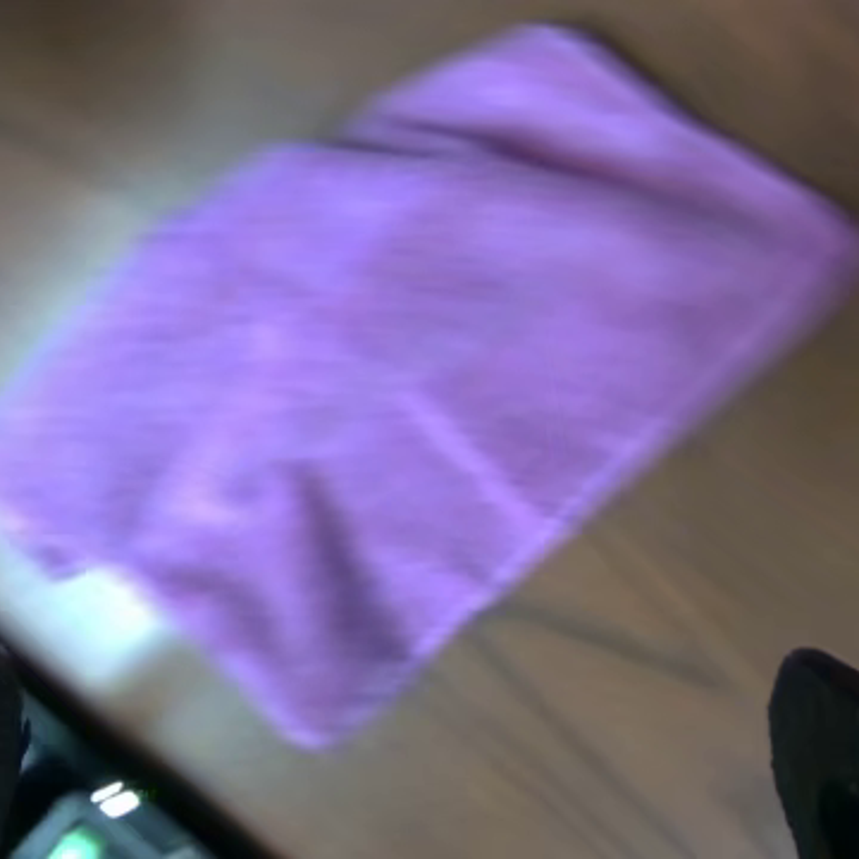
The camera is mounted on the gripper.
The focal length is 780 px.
**hand lined up w/ the cloth near column 399, row 349 to within 1.6 cm?**
No

**how much further forward from the jaw tips to the cloth near column 399, row 349**
21.4 cm

